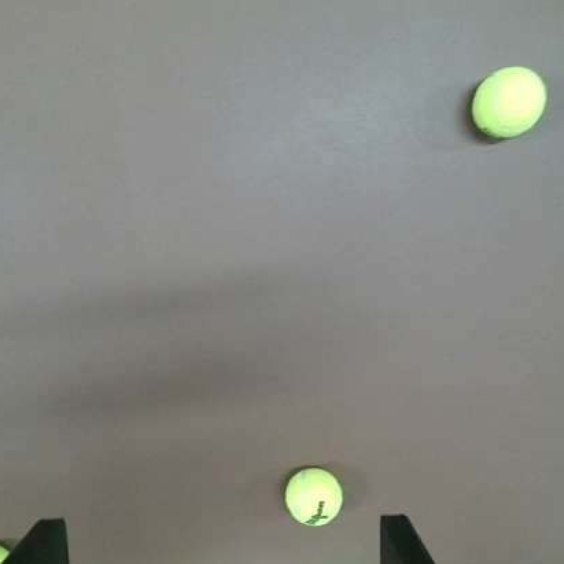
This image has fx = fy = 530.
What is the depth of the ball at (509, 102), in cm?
53.0
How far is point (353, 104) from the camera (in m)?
0.565
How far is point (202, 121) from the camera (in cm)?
57.5
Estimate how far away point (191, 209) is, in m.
0.599
